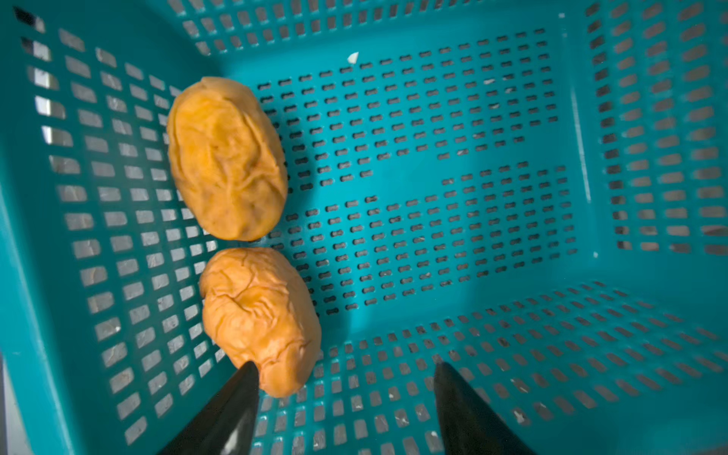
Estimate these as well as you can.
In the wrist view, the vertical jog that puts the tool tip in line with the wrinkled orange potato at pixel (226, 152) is 6.0 centimeters up.
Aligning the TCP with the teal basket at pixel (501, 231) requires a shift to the right.
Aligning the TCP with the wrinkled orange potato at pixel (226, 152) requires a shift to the left.
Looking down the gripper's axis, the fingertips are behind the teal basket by 11.6 centimeters.
